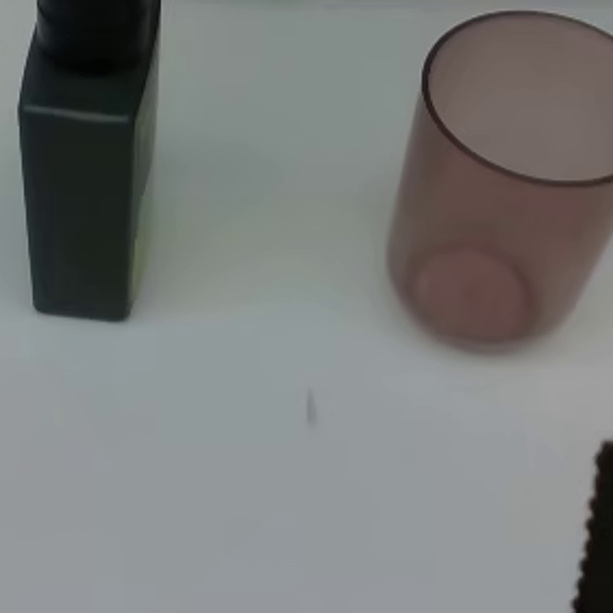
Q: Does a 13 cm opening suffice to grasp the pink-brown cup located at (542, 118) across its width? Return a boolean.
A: True
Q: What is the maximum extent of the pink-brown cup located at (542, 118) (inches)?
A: 4.3
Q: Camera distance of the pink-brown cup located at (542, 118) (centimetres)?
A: 41.2
